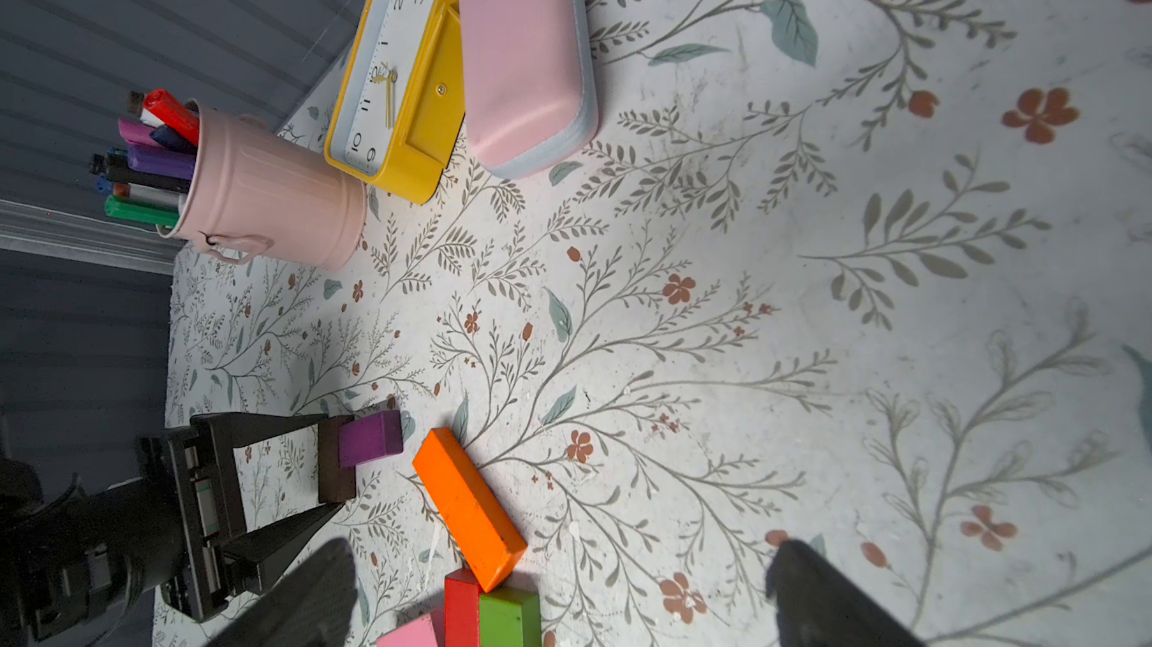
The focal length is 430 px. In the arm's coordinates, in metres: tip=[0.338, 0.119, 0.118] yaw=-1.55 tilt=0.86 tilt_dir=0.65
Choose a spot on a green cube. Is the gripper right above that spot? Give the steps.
Green cube: at (509, 608)
Going straight down, the gripper lands at: (716, 489)
Error right in the picture ~ -0.105 m
Error up in the picture ~ -0.063 m
Picture right, in the arm's axes = (cos(yaw), sin(yaw)) = (cos(-1.55), sin(-1.55)) = (0.021, -1.000)
Picture up, in the arm's axes = (-sin(yaw), cos(yaw)) = (1.000, 0.021)
Move = error right * picture right + error up * picture up = -0.105 * (0.021, -1.000) + (-0.063) * (1.000, 0.021) = (-0.065, 0.104) m
Target = tip + move = (0.338, 0.119) + (-0.065, 0.104) = (0.273, 0.223) m
Distance to move = sqrt((-0.065)**2 + 0.104**2) = 0.123 m
Lined up (within 0.02 m)? 0.123 >= 0.02, so no
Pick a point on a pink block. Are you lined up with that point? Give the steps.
Pink block: at (411, 646)
Going straight down, the gripper lands at: (716, 489)
Error right in the picture ~ -0.184 m
Error up in the picture ~ -0.100 m
Picture right, in the arm's axes = (cos(yaw), sin(yaw)) = (cos(-1.55), sin(-1.55)) = (0.021, -1.000)
Picture up, in the arm's axes = (-sin(yaw), cos(yaw)) = (1.000, 0.021)
Move = error right * picture right + error up * picture up = -0.184 * (0.021, -1.000) + (-0.100) * (1.000, 0.021) = (-0.104, 0.182) m
Target = tip + move = (0.338, 0.119) + (-0.104, 0.182) = (0.234, 0.301) m
Distance to move = sqrt((-0.104)**2 + 0.182**2) = 0.210 m
Lined up (within 0.02 m)? 0.210 >= 0.02, so no
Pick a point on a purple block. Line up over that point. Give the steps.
Purple block: at (369, 438)
Going straight down, the gripper lands at: (716, 489)
Error right in the picture ~ -0.240 m
Error up in the picture ~ 0.010 m
Picture right, in the arm's axes = (cos(yaw), sin(yaw)) = (cos(-1.55), sin(-1.55)) = (0.021, -1.000)
Picture up, in the arm's axes = (-sin(yaw), cos(yaw)) = (1.000, 0.021)
Move = error right * picture right + error up * picture up = -0.240 * (0.021, -1.000) + 0.010 * (1.000, 0.021) = (0.005, 0.240) m
Target = tip + move = (0.338, 0.119) + (0.005, 0.240) = (0.343, 0.359) m
Distance to move = sqrt(0.005**2 + 0.240**2) = 0.240 m
Lined up before moving (within 0.02 m)? 0.240 >= 0.02, so no
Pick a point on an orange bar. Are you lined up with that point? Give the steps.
Orange bar: at (488, 539)
Going straight down, the gripper lands at: (716, 489)
Error right in the picture ~ -0.122 m
Error up in the picture ~ -0.034 m
Picture right, in the arm's axes = (cos(yaw), sin(yaw)) = (cos(-1.55), sin(-1.55)) = (0.021, -1.000)
Picture up, in the arm's axes = (-sin(yaw), cos(yaw)) = (1.000, 0.021)
Move = error right * picture right + error up * picture up = -0.122 * (0.021, -1.000) + (-0.034) * (1.000, 0.021) = (-0.037, 0.121) m
Target = tip + move = (0.338, 0.119) + (-0.037, 0.121) = (0.301, 0.240) m
Distance to move = sqrt((-0.037)**2 + 0.121**2) = 0.127 m
Lined up (within 0.02 m)? 0.127 >= 0.02, so no
